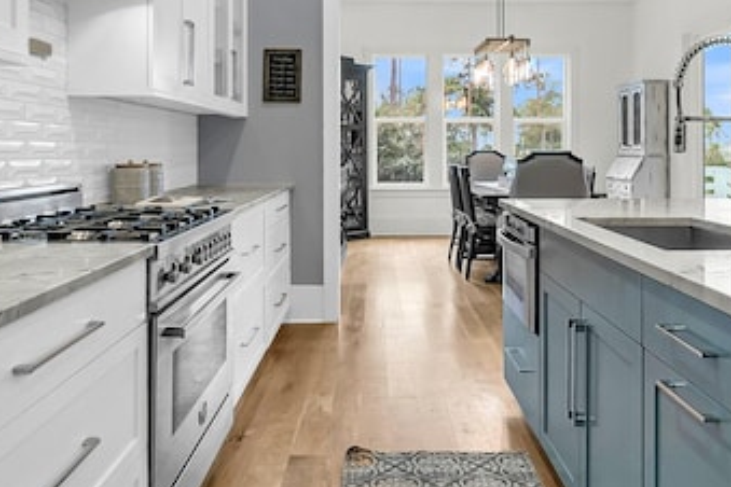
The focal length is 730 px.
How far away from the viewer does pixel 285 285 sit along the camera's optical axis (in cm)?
435

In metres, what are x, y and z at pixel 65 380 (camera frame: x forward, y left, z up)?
(1.28, 0.51, -0.23)

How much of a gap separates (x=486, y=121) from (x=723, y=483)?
810cm

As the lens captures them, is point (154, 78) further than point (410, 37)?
No

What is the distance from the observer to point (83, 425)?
1362 millimetres

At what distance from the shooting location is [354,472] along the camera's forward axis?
8.13 ft

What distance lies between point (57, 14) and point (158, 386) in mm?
1600

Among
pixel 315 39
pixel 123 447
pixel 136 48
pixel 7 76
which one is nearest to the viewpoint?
pixel 123 447

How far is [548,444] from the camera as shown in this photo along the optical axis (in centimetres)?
235

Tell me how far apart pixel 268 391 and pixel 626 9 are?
293 inches

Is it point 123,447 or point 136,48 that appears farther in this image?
point 136,48

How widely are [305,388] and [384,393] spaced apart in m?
0.36

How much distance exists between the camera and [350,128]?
27.5 feet

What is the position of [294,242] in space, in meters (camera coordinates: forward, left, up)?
(4.58, 0.44, 0.01)

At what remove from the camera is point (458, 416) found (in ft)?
9.77

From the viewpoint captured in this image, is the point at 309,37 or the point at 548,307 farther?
the point at 309,37

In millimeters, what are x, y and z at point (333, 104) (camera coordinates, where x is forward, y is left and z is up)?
(4486, 198, 861)

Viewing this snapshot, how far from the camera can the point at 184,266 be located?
1979 millimetres

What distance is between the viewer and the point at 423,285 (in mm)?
5876

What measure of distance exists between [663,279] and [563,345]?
877 mm

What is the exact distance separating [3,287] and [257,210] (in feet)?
7.12

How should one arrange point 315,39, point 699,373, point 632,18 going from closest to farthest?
point 699,373, point 315,39, point 632,18

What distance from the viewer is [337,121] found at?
456 centimetres
